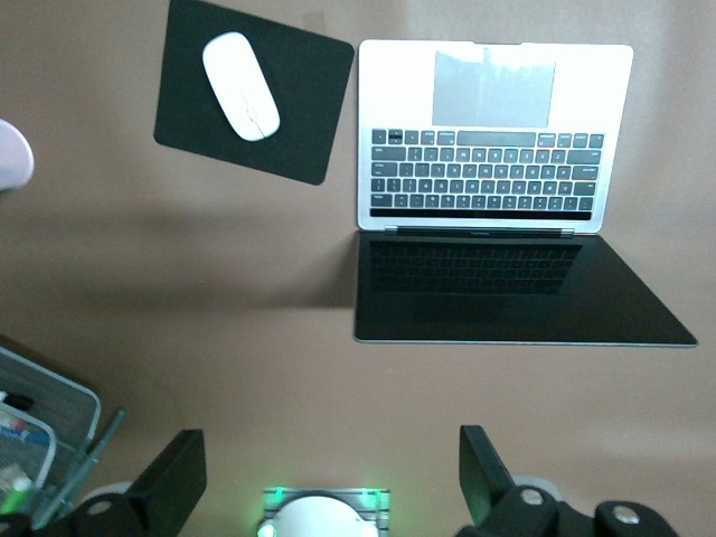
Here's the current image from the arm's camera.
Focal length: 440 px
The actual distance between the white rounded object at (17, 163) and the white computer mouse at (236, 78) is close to 28.2 cm.
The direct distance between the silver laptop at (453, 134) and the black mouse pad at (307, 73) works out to 18.1 cm.
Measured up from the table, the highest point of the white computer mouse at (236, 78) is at 2.1 cm.
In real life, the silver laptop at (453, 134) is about 29.9 cm long.
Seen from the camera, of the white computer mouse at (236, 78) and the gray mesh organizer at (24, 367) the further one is the gray mesh organizer.
